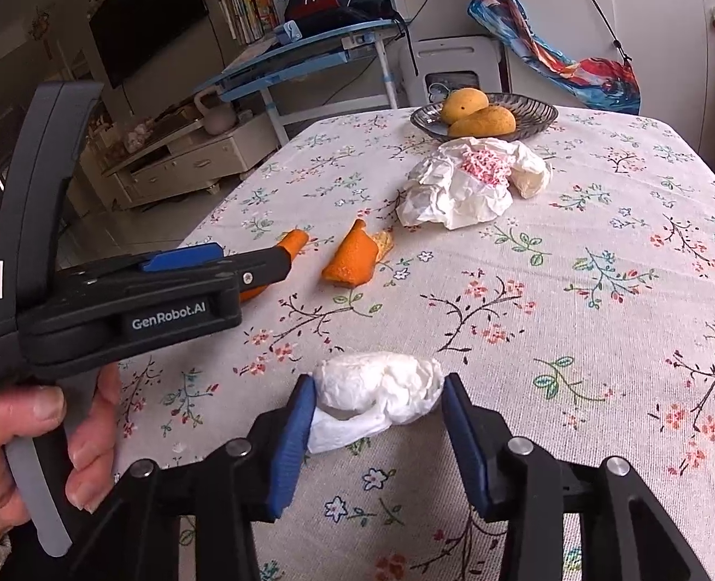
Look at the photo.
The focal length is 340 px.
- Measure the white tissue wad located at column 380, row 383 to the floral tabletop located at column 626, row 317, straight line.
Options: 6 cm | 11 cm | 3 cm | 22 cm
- 11 cm
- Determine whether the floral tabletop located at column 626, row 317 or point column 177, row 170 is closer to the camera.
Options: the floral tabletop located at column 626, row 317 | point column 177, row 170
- the floral tabletop located at column 626, row 317
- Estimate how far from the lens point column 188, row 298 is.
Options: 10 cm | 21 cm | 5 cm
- 10 cm
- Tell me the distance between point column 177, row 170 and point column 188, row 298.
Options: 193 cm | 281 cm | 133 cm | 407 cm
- 193 cm
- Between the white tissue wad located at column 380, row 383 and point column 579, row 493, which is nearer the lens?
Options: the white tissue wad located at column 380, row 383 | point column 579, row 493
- point column 579, row 493
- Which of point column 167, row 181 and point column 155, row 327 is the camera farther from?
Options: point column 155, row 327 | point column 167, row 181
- point column 167, row 181
